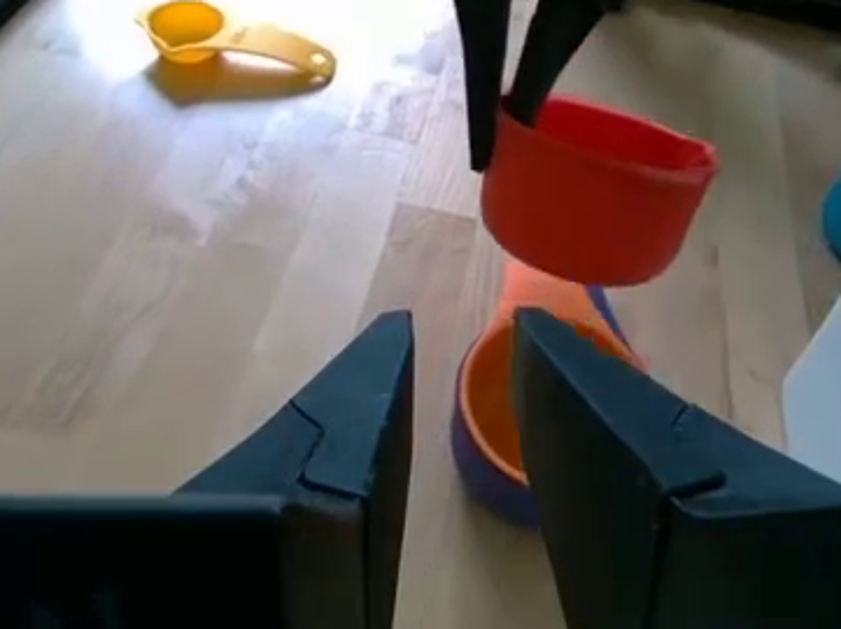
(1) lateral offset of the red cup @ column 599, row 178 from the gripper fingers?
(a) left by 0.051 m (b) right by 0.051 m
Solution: b
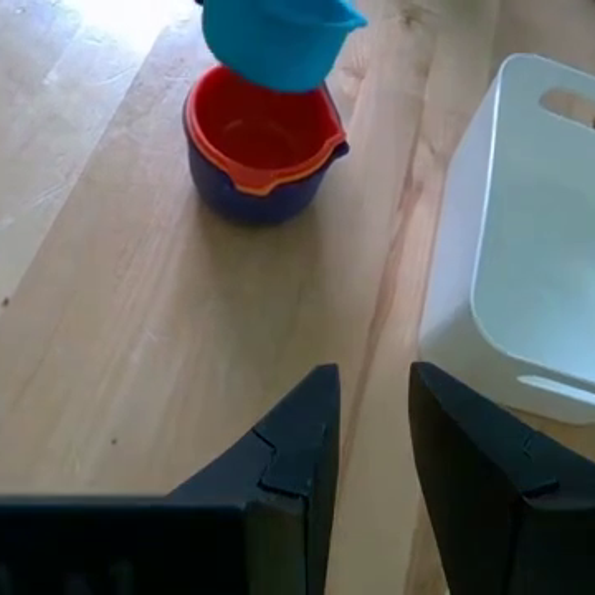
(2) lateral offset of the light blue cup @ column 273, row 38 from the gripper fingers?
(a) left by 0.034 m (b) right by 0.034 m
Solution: a
